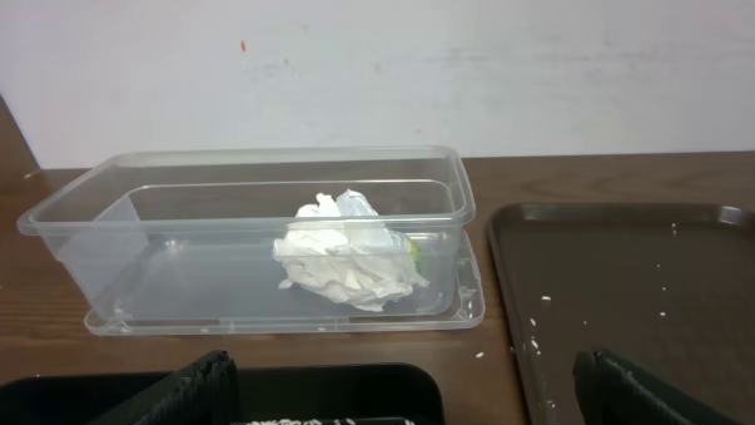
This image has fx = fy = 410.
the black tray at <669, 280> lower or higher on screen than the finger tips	Higher.
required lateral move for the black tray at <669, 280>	Right.
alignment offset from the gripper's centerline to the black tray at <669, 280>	Right 23.9 centimeters and down 13.1 centimeters.
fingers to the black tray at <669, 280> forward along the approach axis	23.4 centimeters.
